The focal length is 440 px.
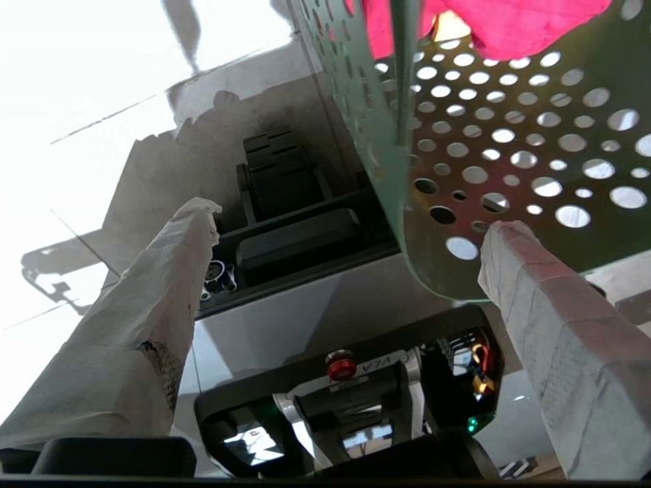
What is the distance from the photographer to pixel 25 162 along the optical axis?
0.451 metres

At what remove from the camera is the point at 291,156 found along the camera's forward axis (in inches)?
17.99

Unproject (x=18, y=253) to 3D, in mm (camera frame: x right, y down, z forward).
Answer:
(-364, 12, 506)

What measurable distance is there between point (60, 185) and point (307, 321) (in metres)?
0.328

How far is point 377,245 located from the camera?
0.354m

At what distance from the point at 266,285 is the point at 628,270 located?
34.31 inches

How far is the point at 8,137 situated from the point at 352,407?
1.583 ft

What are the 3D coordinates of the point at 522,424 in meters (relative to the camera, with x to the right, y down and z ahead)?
(0.265, 0.245, 0.599)

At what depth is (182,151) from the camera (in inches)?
19.78

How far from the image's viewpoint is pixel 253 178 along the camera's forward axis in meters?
0.448

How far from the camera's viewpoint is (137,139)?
0.477 m

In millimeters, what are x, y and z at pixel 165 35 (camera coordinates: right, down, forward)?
(-158, -204, 427)

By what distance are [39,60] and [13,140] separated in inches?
3.49

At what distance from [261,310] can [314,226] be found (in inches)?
3.17

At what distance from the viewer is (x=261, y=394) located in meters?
0.403

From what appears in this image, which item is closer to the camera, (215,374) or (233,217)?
(215,374)

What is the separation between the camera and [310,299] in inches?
13.72

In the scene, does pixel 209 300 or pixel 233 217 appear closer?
pixel 209 300

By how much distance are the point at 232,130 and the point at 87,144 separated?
15.6 centimetres

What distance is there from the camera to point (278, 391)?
40.5 centimetres
